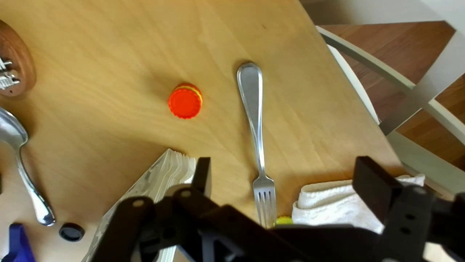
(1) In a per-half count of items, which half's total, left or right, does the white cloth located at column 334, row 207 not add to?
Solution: Left.
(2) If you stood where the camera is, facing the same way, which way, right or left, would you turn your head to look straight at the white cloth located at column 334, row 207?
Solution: Right.
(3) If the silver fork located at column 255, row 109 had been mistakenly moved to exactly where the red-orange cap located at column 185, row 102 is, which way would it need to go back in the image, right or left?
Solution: Right.
